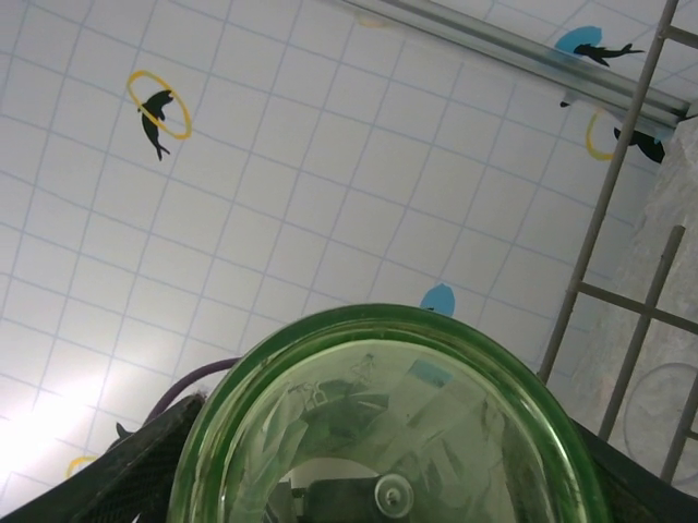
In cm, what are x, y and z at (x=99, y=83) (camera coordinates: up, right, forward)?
(25.2, -35.6, 59.4)

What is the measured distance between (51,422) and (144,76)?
21.04 inches

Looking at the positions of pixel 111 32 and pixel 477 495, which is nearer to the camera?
pixel 477 495

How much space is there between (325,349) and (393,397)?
0.68 inches

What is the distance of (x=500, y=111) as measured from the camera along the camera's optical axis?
597 millimetres

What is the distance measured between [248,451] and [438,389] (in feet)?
0.125

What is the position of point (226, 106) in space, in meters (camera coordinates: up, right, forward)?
(0.219, -0.178, 0.597)

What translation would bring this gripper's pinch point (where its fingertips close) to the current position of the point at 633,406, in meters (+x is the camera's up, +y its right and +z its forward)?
(-0.118, 0.293, 0.350)

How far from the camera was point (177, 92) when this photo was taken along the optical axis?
1.954 ft

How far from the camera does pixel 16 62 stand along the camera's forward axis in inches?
23.24

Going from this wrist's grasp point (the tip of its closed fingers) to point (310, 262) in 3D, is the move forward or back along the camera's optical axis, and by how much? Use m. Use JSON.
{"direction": "forward", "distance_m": 0.524}

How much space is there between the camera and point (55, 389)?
0.639 metres

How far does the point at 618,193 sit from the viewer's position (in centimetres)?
60.6

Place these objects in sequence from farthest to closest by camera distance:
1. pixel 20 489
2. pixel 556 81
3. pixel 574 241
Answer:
pixel 20 489, pixel 574 241, pixel 556 81

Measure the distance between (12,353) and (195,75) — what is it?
49.5cm

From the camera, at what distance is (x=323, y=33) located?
587 mm

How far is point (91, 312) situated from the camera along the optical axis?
62.7cm

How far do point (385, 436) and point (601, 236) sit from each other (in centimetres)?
63.6

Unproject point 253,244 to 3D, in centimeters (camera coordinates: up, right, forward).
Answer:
(2.5, -14.4, 61.7)

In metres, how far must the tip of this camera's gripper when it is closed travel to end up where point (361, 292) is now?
0.527

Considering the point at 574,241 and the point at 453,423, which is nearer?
the point at 453,423

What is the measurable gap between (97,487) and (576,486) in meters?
0.073

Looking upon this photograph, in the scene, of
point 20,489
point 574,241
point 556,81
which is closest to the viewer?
point 556,81

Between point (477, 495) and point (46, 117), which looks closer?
point (477, 495)

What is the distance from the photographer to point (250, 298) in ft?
2.049

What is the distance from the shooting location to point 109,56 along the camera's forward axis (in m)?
0.590

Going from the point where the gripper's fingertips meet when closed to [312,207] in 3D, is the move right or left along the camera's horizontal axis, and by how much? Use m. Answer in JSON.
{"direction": "left", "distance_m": 0.060}
